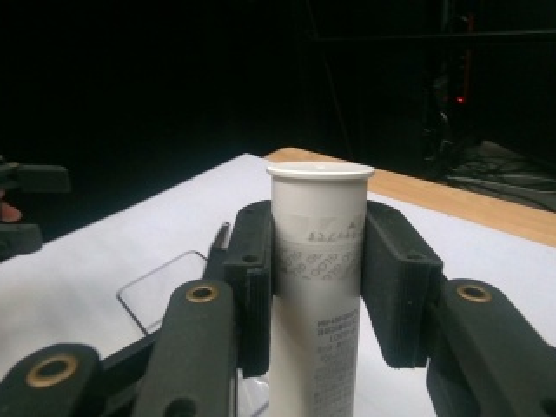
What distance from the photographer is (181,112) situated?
1064 millimetres

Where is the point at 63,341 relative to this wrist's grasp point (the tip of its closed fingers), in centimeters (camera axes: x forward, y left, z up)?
(24.6, 21.4, -12.1)

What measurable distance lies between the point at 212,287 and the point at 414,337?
42 mm

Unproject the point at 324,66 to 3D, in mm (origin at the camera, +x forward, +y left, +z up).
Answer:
(1495, -182, 562)

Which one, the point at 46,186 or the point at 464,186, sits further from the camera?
the point at 464,186

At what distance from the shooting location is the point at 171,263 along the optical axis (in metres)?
0.268

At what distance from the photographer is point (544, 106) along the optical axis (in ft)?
5.586

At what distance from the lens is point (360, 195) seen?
0.090 metres

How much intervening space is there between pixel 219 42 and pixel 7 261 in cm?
86.2

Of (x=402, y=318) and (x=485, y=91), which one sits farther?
(x=485, y=91)

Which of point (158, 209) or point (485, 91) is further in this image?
point (485, 91)

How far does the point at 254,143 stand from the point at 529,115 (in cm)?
138.4

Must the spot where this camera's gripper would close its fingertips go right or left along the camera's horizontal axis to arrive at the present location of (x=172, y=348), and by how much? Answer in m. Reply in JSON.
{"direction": "left", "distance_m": 0.024}

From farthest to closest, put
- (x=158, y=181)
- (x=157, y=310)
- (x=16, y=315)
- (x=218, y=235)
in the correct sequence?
(x=158, y=181) → (x=16, y=315) → (x=157, y=310) → (x=218, y=235)

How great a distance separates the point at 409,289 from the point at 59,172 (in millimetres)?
368

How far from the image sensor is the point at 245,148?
4.146 ft

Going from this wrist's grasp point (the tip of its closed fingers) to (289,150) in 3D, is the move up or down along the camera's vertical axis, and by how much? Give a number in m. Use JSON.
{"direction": "up", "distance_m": 0.125}

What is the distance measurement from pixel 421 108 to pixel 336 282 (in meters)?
1.712

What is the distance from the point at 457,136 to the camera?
2086 mm

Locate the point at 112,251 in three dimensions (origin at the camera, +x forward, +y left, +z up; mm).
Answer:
(488, 216, -55)

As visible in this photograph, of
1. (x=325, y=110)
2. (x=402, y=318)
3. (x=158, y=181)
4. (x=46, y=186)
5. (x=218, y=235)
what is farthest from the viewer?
(x=325, y=110)

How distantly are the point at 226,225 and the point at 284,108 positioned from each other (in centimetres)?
119.5

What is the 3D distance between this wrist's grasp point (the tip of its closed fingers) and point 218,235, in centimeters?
13.5

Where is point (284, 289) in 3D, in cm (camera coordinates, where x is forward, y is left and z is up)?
(9.4, -0.1, -2.0)

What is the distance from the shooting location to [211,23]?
42.88 inches

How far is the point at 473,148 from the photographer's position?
217.7 cm

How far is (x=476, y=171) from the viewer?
2008 mm
